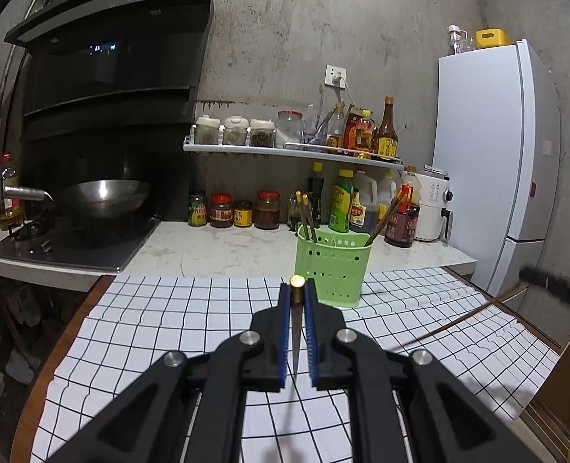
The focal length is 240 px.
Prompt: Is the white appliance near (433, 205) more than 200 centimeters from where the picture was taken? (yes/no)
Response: No

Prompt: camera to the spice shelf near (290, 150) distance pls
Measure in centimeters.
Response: 74.8 centimeters

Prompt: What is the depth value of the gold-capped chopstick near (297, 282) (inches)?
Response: 4.5 inches

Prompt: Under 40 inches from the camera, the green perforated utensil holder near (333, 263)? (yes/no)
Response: Yes

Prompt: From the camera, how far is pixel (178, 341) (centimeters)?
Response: 32.0 centimeters

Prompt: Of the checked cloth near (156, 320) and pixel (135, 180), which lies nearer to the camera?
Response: The checked cloth near (156, 320)

